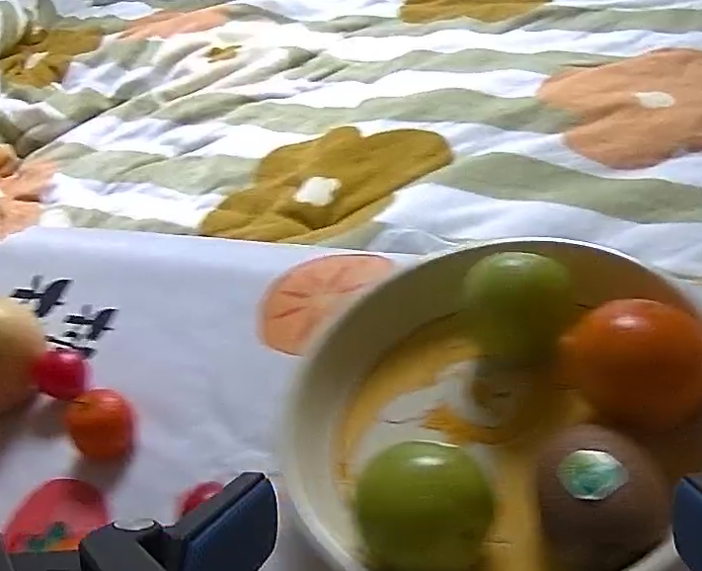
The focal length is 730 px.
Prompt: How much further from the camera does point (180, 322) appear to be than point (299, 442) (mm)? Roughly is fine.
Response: roughly 130 mm

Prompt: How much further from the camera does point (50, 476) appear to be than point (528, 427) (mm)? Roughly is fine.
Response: roughly 62 mm

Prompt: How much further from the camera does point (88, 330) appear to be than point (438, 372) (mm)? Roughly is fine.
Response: roughly 111 mm

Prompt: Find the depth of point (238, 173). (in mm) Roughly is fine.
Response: roughly 951 mm

